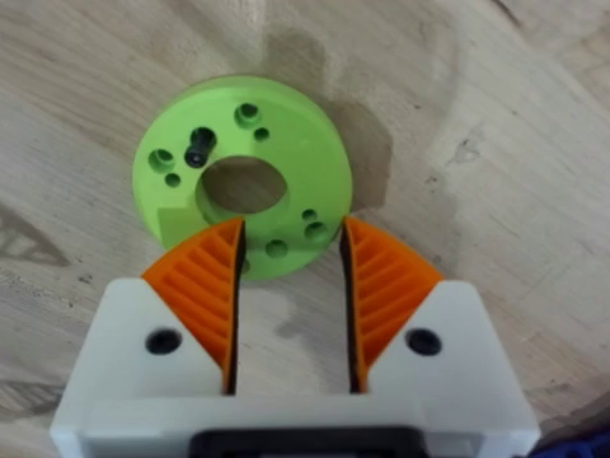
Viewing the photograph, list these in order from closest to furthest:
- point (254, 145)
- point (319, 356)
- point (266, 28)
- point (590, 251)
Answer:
point (266, 28) < point (254, 145) < point (590, 251) < point (319, 356)

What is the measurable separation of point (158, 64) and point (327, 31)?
65mm

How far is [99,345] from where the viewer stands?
0.456 feet

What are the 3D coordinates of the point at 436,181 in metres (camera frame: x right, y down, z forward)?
(0.058, -0.021, 0.208)

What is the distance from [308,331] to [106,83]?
0.159m

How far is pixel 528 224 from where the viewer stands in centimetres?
22.3

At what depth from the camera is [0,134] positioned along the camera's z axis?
187mm

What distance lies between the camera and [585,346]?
10.62 inches

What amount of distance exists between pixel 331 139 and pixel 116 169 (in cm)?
9.4

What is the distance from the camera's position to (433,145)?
199 millimetres

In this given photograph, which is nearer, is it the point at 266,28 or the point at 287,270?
the point at 266,28

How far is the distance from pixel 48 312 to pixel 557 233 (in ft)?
0.852

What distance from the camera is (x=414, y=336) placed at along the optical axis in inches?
5.61

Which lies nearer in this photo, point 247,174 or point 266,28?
point 266,28

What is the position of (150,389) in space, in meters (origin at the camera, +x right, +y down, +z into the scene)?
(-0.043, 0.044, 0.126)

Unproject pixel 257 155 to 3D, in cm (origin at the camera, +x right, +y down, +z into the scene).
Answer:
(-2.0, -3.1, 19.4)

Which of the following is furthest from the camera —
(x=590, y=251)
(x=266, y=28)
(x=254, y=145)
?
(x=590, y=251)

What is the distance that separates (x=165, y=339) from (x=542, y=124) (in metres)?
0.169

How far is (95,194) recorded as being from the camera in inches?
8.04

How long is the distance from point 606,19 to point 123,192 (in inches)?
7.99

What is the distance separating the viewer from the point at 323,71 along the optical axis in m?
0.180

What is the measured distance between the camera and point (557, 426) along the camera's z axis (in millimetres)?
311

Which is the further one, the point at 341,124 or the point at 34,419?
the point at 34,419
